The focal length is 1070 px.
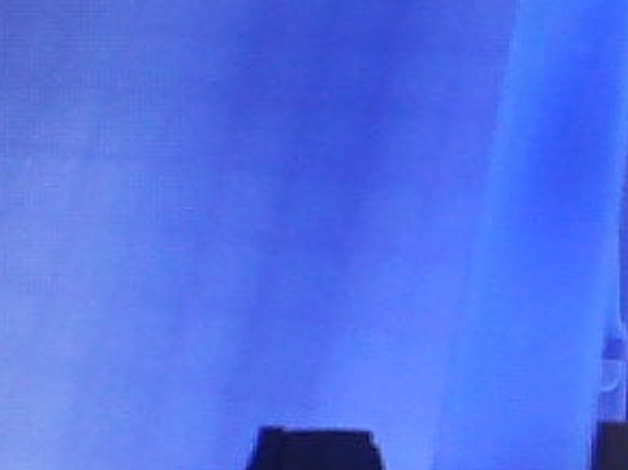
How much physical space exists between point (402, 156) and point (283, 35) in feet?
0.183

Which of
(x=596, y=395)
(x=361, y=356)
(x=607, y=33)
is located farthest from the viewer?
(x=361, y=356)

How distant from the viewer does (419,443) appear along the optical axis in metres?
0.270

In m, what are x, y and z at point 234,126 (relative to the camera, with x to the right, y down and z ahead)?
(-0.024, -0.033, 0.323)

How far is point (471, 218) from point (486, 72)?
48mm

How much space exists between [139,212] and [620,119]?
0.201 m

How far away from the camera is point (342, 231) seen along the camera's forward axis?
0.303m

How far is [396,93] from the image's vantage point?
12.46 inches

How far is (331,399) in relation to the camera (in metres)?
0.281

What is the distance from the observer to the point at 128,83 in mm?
338

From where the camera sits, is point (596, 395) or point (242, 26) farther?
point (242, 26)

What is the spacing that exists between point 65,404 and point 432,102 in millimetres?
133

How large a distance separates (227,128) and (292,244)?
0.045m

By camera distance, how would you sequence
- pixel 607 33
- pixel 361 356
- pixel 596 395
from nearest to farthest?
pixel 596 395 < pixel 607 33 < pixel 361 356

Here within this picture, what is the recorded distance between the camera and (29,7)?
36.0 centimetres

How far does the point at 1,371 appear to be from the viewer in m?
0.305

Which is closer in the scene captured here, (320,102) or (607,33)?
(607,33)

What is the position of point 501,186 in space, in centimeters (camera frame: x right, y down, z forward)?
(2.4, -0.6, 13.4)

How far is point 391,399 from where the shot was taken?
0.278m

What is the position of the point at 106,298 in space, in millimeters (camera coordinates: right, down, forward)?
(-57, 18, 308)

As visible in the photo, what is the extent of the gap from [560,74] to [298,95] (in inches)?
7.20

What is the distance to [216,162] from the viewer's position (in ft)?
1.049

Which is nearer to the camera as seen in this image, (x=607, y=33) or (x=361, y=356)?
(x=607, y=33)
